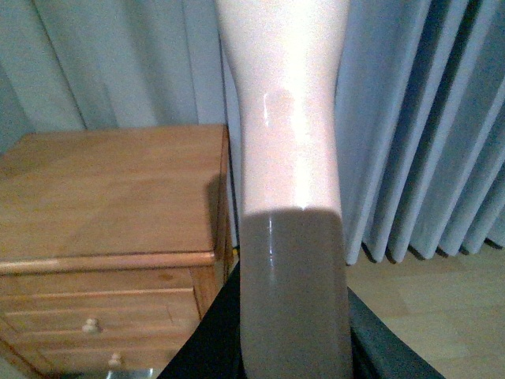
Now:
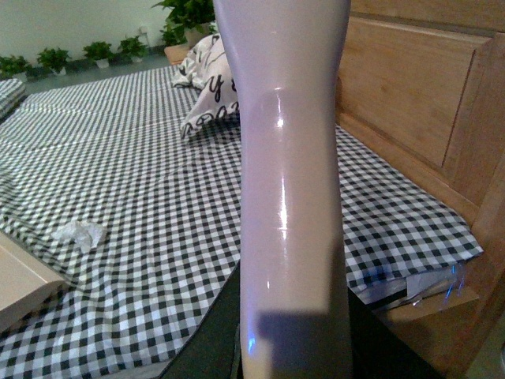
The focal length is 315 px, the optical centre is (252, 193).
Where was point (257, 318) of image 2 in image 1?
moved
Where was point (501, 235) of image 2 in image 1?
out of view
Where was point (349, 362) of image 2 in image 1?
on the gripper
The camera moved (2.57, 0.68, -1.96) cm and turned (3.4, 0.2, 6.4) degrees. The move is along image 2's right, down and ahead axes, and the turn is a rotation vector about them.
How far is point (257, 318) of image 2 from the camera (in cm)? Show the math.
In image 1: it moved, so can't triangulate
Estimated depth ≈ 6.6 cm
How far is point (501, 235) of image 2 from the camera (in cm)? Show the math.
In image 1: out of view, so can't triangulate
Estimated depth ≈ 43.3 cm
